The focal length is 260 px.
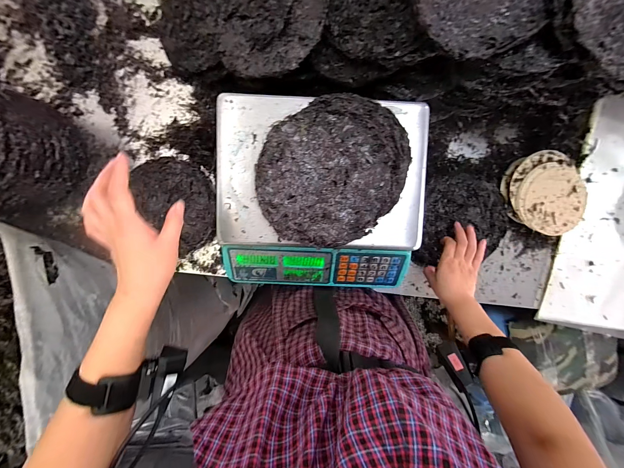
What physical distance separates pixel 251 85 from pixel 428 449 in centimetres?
59.5

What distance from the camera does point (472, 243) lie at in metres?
0.517

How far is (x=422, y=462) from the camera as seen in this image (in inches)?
7.00

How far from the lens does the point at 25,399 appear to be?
0.418 meters

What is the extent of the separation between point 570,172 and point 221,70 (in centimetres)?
74.1

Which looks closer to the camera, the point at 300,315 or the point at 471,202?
the point at 300,315

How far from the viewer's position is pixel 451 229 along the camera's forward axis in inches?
21.96

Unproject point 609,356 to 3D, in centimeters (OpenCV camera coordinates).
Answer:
(93.3, 38.5, 83.0)

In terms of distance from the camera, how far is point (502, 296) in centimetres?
62.2

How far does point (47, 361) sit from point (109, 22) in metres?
0.662

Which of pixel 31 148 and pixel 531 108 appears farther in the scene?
pixel 531 108

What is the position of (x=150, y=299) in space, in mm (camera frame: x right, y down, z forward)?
(-173, 70, 283)

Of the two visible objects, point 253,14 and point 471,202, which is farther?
point 471,202

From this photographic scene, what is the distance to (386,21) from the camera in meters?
0.413

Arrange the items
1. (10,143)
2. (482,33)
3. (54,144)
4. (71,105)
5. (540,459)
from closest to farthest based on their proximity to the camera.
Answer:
(540,459) → (482,33) → (10,143) → (54,144) → (71,105)

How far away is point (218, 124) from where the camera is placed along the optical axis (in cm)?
40.8

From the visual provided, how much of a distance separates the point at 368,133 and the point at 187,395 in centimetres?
97.7

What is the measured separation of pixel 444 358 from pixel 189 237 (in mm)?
519

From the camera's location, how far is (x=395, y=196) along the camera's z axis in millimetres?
408

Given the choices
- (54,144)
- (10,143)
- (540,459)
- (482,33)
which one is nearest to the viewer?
(540,459)

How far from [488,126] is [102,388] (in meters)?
0.778

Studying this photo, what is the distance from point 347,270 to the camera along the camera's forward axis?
480 mm

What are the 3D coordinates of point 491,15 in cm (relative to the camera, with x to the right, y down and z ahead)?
(25.2, -30.7, 37.2)
